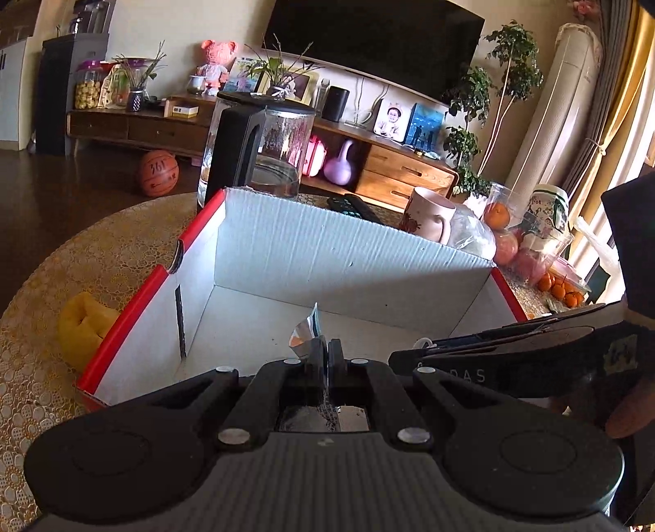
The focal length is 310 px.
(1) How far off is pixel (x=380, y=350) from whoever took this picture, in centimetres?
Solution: Depth: 29.7 centimetres.
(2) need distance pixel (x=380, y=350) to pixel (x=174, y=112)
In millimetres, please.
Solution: My estimate is 1733 millimetres.
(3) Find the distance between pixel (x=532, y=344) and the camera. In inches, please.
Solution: The camera is 4.3 inches from pixel (x=532, y=344).
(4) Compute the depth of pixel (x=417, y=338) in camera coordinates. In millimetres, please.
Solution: It's 327 millimetres away.
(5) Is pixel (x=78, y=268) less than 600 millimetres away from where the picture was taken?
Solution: Yep
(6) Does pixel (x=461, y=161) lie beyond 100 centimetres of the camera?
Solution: Yep
